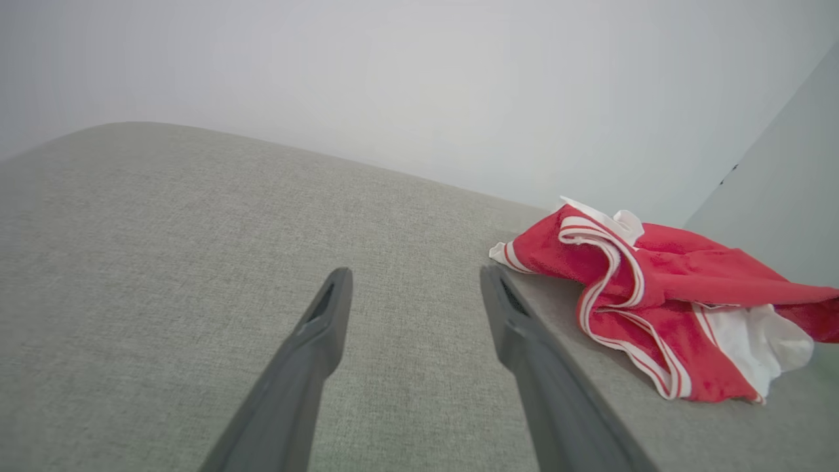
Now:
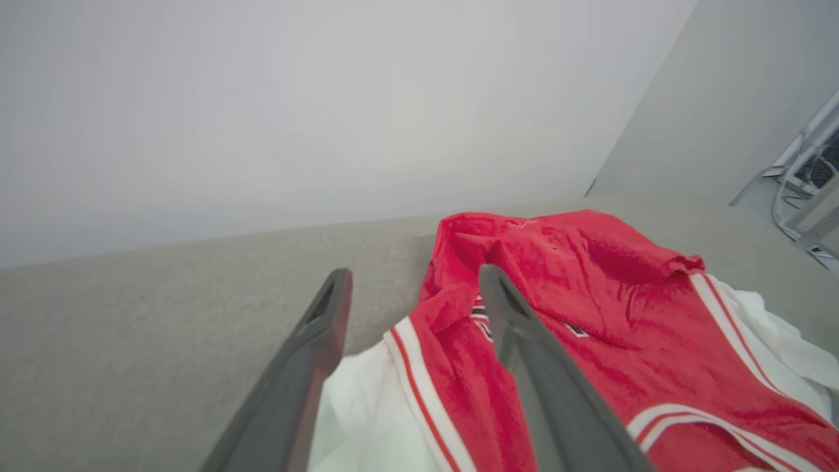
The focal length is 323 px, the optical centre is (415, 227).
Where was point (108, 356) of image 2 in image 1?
[281, 167]
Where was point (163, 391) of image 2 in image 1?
[310, 188]
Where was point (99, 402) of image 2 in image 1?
[274, 181]
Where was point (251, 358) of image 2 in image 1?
[362, 192]
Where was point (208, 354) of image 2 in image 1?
[337, 183]
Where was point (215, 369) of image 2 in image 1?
[341, 189]
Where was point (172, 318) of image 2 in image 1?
[318, 165]
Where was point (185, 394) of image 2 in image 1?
[323, 193]
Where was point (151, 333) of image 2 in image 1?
[306, 166]
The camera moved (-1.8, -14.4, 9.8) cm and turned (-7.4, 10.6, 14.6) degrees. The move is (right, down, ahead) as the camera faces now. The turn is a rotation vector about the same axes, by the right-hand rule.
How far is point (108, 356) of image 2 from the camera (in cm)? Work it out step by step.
Same point in image 1: (281, 167)
Lens distortion: too large to triangulate
Depth by eye ≈ 20.3 cm
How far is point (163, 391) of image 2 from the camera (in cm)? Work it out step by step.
Same point in image 1: (310, 188)
Lens distortion: small
With the camera's turn undone = (310, 188) rotated by (7.4, -10.6, -14.6) degrees = (223, 179)
Shift in y = 179 − 391 = -212 px
Pixels from centre = 179 − 227 = -48 px
Depth = (focal length × move down − pixels from centre × move ahead) / shift = (323 × (-14.4) − (-48) × 9.8) / (-212) = (-4651.2 − (-470.4)) / (-212) = -4180.8 / (-212) = 19.7 cm
